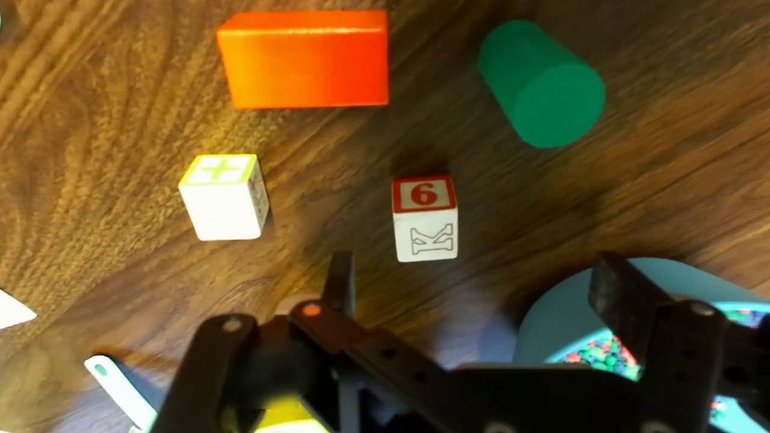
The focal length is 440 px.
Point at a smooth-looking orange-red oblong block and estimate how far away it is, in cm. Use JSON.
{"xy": [303, 58], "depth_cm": 15.8}
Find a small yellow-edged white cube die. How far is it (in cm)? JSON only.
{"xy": [223, 190], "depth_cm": 19.1}
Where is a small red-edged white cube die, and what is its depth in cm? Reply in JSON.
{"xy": [423, 196], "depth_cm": 20.8}
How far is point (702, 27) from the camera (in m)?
0.18
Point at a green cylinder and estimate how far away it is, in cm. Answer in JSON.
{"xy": [546, 86], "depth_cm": 13.5}
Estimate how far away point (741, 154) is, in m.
0.22
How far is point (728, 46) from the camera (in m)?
0.19
